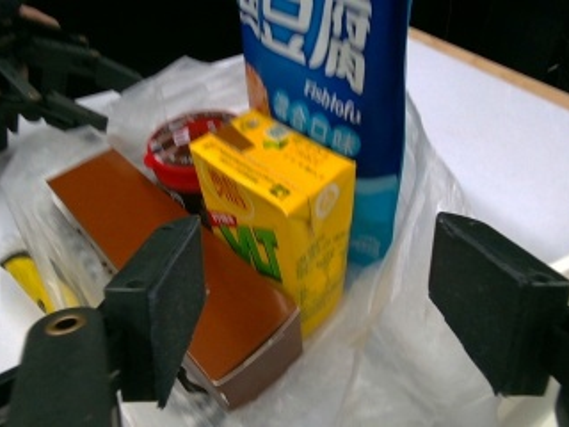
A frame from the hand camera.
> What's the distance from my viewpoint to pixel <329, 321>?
~216 mm
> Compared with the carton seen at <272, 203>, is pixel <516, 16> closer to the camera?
No
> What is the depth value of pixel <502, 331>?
~72 mm
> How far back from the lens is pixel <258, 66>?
~214 mm
